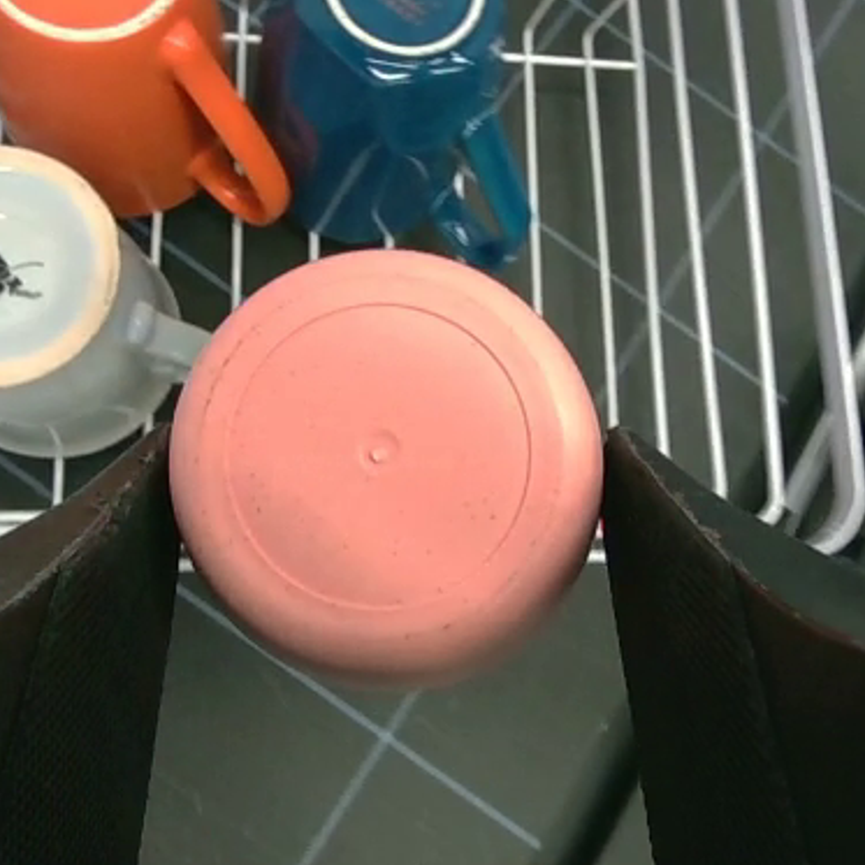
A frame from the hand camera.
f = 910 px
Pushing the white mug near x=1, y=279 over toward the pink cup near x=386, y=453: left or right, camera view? right
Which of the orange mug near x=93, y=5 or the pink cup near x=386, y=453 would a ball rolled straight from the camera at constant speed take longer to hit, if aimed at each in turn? the orange mug
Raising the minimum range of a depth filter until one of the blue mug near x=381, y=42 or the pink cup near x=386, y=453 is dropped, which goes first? the pink cup
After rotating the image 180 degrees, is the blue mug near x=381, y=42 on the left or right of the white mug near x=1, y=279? left
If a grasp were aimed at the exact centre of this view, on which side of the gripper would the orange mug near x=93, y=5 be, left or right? left
